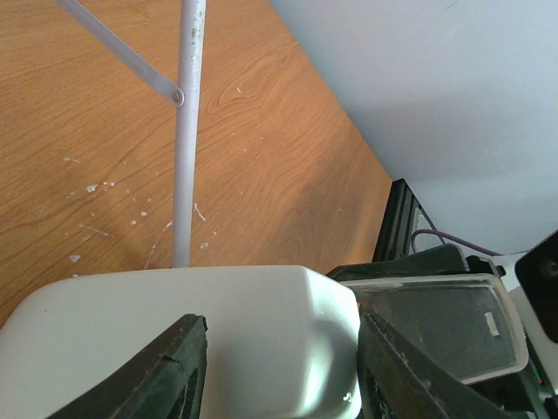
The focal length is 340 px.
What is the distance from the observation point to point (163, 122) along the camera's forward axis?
1.089 ft

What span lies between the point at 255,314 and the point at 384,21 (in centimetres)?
62.8

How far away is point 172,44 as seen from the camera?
0.380 metres

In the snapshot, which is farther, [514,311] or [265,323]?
[514,311]

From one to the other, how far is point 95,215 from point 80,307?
12.9 centimetres

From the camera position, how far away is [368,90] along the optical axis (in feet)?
2.139

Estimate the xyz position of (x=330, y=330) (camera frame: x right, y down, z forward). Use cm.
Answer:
(1.5, 3.2, 9.2)

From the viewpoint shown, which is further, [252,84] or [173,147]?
[252,84]

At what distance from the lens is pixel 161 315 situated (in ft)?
0.379

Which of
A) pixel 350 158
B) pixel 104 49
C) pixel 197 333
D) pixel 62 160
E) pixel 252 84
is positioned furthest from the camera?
pixel 350 158

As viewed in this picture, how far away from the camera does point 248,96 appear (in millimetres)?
449

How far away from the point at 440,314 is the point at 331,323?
0.084 metres

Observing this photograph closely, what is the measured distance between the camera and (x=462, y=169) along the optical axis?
67.2 centimetres

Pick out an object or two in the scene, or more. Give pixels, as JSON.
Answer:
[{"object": "clear plastic cover", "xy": [436, 325]}]

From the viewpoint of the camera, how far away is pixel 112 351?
0.120 meters

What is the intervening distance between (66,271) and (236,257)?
15.1 centimetres

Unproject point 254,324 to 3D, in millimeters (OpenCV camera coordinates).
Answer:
(-6, 32, 95)

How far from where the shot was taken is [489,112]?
59.6 centimetres
